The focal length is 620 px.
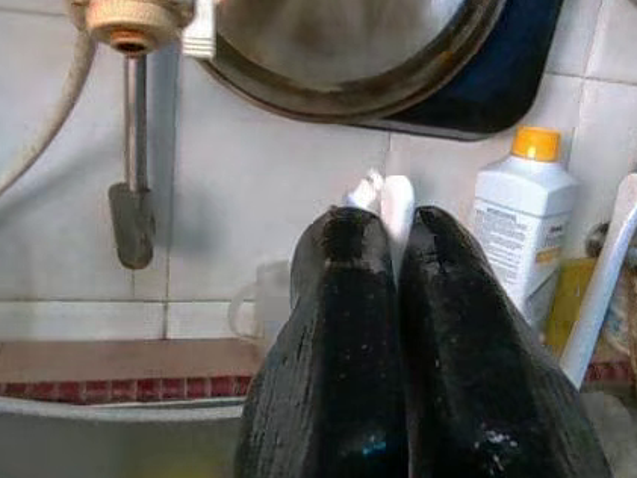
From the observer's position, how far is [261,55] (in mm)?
440

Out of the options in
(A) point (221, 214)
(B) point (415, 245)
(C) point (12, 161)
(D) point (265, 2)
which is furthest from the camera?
(A) point (221, 214)

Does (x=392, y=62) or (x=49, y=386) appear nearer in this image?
(x=392, y=62)

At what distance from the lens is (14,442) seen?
469 millimetres

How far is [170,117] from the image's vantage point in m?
0.498

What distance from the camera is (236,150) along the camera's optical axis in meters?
0.521

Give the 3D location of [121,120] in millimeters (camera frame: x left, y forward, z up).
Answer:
(158, 488, 96)

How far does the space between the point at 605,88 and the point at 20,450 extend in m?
0.612

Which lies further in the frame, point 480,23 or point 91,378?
point 91,378

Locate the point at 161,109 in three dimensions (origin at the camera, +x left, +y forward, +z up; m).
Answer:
(0.129, 0.494, 0.107)

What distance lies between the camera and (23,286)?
20.48 inches

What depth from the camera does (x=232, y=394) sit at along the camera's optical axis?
1.656 feet

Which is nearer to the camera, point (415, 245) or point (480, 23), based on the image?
point (415, 245)

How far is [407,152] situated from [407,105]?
8.4 centimetres

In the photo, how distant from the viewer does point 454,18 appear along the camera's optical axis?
424mm

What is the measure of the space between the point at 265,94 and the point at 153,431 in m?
0.278

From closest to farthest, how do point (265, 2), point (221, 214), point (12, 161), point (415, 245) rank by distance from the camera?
point (415, 245), point (265, 2), point (12, 161), point (221, 214)

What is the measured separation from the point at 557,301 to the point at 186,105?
1.359 ft

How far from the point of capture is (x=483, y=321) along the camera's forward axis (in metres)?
0.068

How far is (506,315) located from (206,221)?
483 mm

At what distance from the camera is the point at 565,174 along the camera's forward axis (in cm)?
52.0

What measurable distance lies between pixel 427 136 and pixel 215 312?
0.256 m

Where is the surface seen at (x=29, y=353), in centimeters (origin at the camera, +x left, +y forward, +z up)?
(24.1, 52.0, -9.5)
